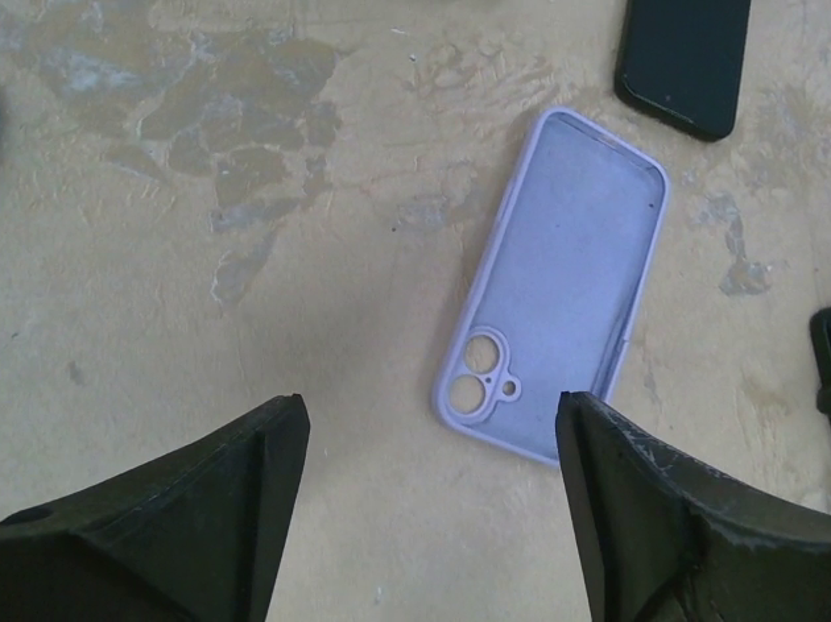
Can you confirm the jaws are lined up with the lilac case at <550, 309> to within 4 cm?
no
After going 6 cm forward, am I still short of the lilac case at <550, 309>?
yes
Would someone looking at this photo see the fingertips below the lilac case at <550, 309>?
Yes.
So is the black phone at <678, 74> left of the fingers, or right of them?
Right, I think.
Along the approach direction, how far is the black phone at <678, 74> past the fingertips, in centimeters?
Around 19.7 cm forward.
